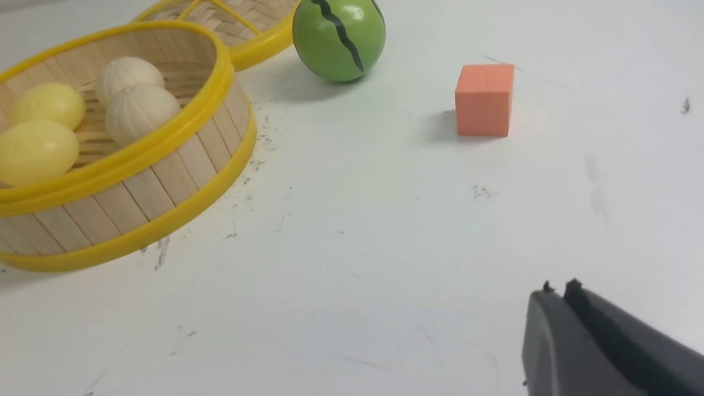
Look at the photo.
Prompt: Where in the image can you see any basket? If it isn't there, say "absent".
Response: x=165, y=181

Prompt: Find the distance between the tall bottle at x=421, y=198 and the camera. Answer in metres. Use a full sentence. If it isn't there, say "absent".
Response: absent

